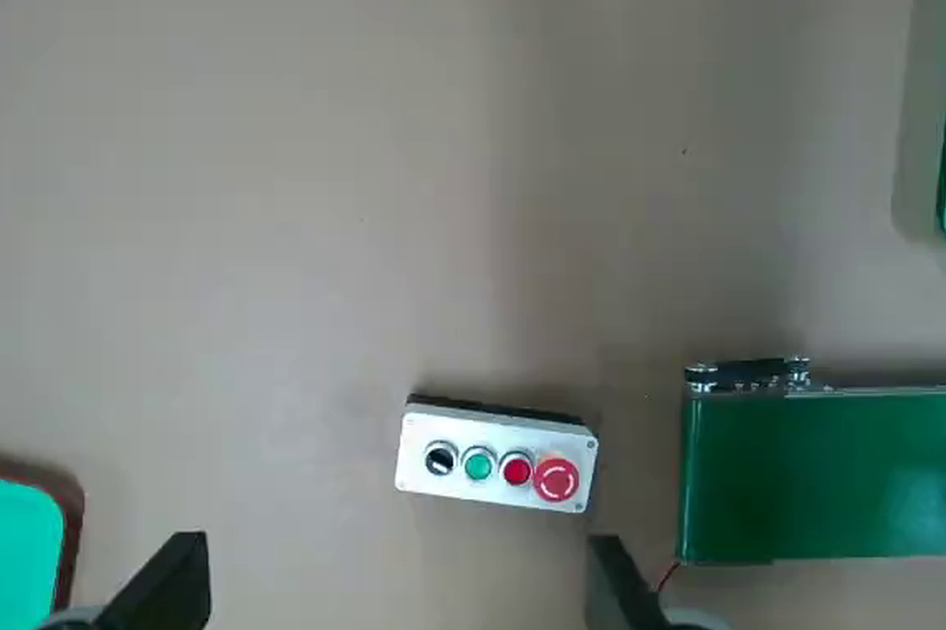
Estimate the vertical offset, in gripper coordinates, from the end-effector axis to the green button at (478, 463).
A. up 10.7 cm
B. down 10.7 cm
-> B
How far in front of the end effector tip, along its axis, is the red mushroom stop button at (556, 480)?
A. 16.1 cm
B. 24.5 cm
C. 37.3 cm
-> C
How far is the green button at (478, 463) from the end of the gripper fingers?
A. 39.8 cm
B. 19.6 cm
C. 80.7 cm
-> A
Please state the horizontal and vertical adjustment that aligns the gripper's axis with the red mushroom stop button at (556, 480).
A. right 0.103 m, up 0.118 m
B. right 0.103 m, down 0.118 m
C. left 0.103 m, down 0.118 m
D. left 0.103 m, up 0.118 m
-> B
